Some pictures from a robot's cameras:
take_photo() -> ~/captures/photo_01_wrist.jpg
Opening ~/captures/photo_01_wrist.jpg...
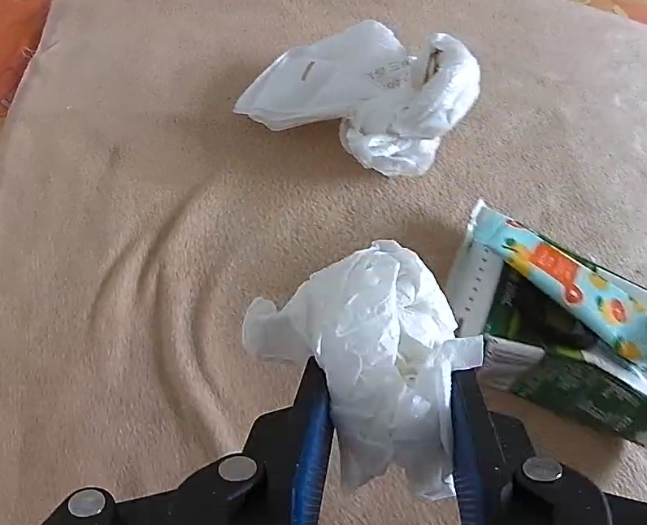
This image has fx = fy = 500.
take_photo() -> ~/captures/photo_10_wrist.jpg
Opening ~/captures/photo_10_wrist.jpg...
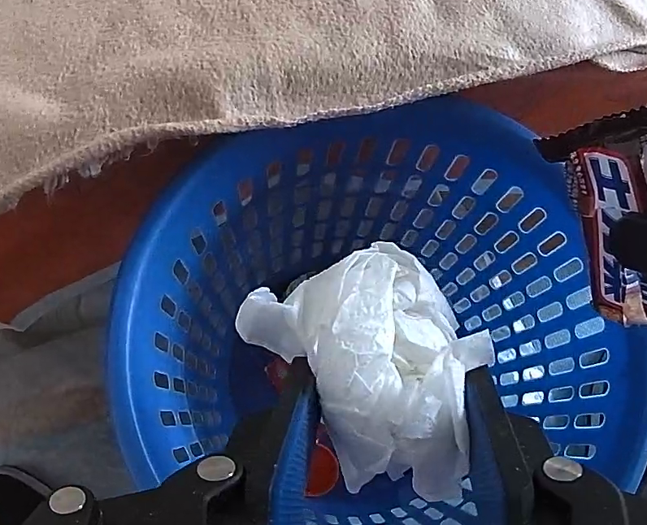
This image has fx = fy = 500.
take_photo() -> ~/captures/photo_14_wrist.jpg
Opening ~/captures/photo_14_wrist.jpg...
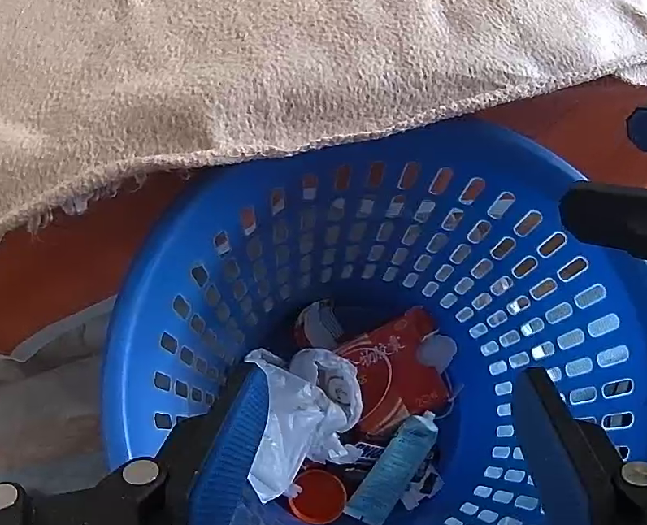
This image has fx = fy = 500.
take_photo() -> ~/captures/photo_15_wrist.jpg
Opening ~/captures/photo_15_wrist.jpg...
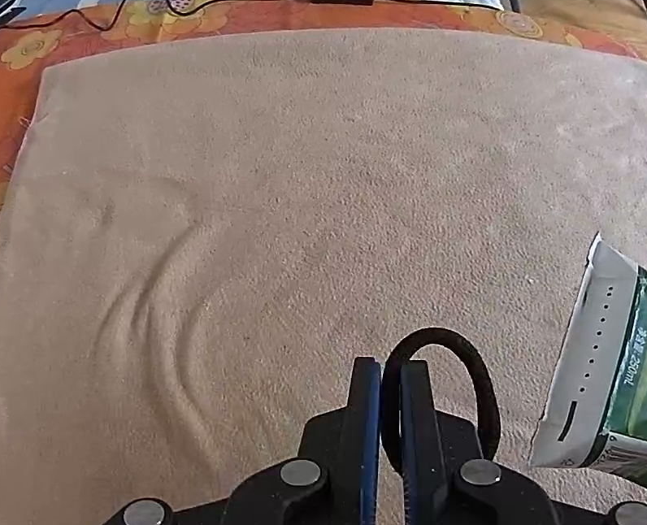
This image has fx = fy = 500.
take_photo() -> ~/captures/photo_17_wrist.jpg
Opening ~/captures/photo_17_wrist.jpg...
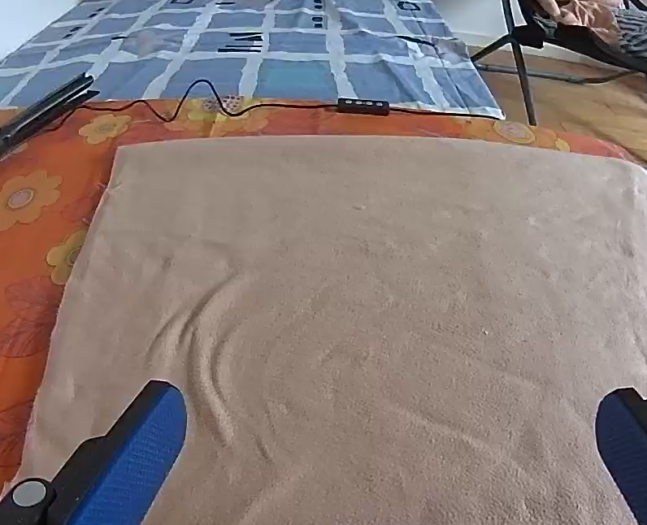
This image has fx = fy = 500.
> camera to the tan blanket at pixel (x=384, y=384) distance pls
338 mm
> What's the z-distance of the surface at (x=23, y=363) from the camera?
339 mm
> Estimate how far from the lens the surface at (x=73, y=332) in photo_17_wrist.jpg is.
353 mm
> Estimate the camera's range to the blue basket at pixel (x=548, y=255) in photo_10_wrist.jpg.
266 mm
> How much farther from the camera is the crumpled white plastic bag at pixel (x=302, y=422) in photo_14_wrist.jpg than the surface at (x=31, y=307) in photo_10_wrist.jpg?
53 mm
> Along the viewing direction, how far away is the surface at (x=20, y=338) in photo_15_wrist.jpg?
246 mm
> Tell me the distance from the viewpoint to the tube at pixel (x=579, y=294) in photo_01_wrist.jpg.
187 mm
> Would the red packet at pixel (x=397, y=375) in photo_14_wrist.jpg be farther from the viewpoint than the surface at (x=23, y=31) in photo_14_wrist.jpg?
yes
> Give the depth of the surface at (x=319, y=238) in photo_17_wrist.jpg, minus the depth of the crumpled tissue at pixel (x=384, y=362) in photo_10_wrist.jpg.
337 mm
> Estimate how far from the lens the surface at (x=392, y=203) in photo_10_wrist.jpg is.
320 mm
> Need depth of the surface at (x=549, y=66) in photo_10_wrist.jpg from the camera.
184 mm
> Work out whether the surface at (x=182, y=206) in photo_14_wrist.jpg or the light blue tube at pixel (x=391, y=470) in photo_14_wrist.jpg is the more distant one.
the light blue tube at pixel (x=391, y=470) in photo_14_wrist.jpg
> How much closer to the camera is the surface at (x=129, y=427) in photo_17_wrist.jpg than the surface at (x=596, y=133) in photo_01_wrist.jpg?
201 mm
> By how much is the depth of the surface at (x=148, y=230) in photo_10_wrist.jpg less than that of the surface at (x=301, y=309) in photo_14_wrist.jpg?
211 mm
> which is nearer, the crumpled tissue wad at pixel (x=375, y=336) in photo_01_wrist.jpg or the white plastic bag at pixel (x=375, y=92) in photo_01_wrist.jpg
the crumpled tissue wad
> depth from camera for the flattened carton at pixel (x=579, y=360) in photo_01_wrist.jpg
179 mm
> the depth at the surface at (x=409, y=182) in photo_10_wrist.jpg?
294 mm
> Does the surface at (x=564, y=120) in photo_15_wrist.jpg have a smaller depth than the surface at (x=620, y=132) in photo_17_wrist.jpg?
yes
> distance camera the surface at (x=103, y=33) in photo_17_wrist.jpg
895 mm
